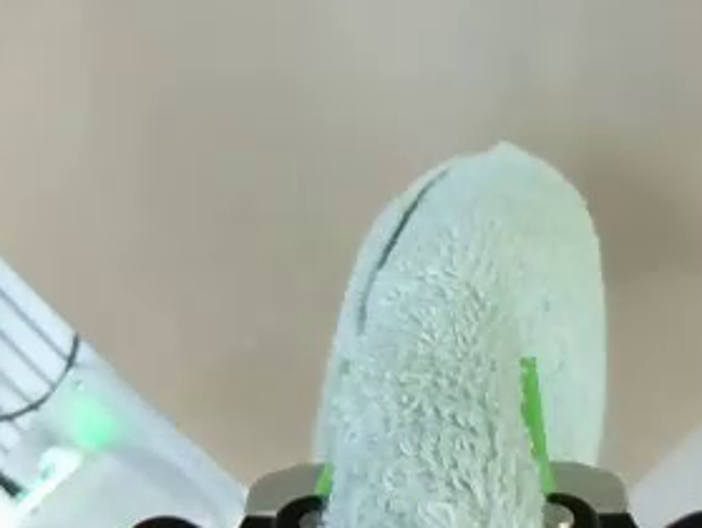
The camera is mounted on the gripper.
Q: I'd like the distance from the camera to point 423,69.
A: about 0.434 meters
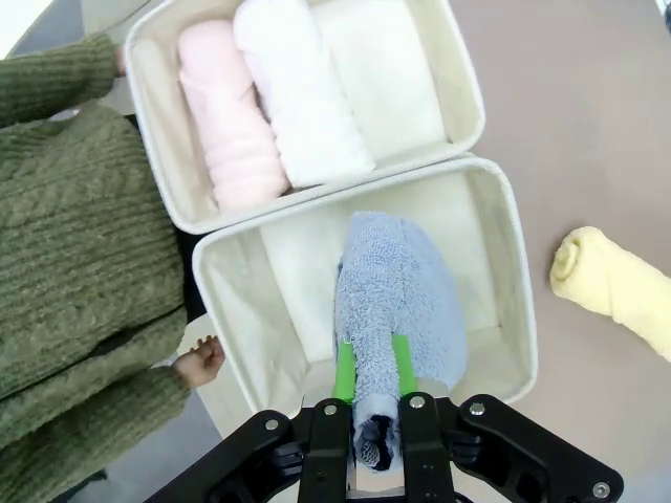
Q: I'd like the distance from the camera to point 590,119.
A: about 0.344 meters
